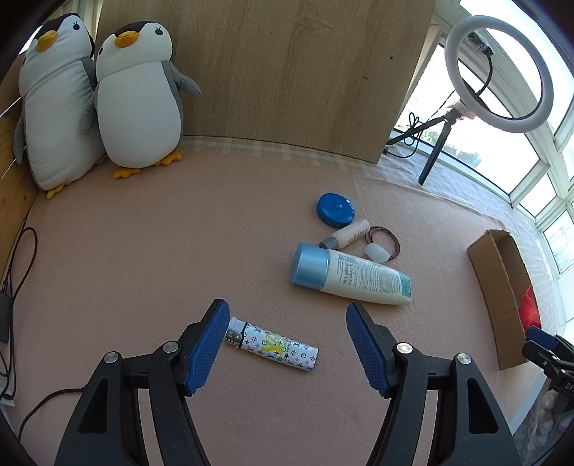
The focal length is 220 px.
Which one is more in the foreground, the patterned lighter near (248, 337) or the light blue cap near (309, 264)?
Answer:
It looks like the patterned lighter is nearer.
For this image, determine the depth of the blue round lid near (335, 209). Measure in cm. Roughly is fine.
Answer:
That's 27cm.
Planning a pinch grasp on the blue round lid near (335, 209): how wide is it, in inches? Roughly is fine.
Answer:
The blue round lid near (335, 209): about 2in.
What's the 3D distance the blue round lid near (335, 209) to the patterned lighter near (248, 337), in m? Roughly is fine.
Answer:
0.18m or so.
